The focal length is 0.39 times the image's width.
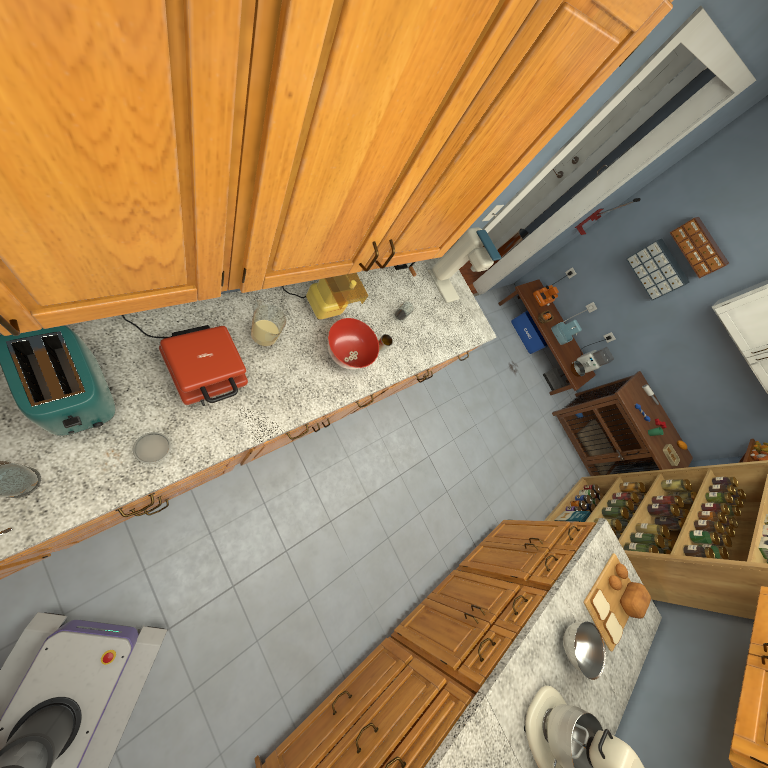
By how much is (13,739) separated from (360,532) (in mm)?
1516

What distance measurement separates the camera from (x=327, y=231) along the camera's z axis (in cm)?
71.3

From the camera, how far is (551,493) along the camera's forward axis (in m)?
3.08

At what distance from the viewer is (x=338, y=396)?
1.39m

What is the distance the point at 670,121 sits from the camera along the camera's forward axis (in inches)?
81.35

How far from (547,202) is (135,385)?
152.91 inches

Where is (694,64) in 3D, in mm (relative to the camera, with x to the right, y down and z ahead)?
(2238, -2303, 2343)

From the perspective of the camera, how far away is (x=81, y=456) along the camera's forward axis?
94.9 centimetres

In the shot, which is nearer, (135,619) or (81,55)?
(81,55)

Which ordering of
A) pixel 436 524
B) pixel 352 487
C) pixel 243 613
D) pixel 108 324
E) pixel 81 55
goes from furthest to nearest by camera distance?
pixel 436 524, pixel 352 487, pixel 243 613, pixel 108 324, pixel 81 55

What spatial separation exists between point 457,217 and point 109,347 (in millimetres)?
1180

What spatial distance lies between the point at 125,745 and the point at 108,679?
0.41m

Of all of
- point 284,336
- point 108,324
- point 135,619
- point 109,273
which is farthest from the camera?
point 135,619

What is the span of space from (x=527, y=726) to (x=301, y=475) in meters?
1.56

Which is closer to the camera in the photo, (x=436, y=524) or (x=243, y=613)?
(x=243, y=613)

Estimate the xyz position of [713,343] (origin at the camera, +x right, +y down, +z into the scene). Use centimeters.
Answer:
(281.2, -34.6, 277.5)

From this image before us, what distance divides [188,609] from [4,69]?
2053mm

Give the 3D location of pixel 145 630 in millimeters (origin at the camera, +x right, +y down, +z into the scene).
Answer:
(-1078, 1114, 1469)

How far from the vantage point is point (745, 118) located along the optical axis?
226.5cm

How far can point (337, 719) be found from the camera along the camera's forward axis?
1508 millimetres

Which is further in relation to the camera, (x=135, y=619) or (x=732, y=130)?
(x=732, y=130)

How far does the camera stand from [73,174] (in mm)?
382

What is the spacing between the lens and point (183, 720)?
4.915 ft
